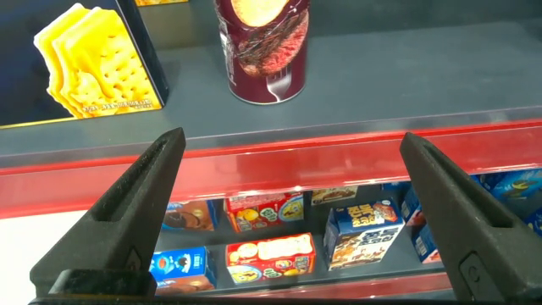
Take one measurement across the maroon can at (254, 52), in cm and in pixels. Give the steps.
Real size ≈ 5.9 cm
Opposite edges: (224, 52), (306, 52)
Size in pixels = 306 - 224 = 82 px
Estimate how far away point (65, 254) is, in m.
0.068
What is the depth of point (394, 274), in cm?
51.1
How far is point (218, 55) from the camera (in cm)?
26.7
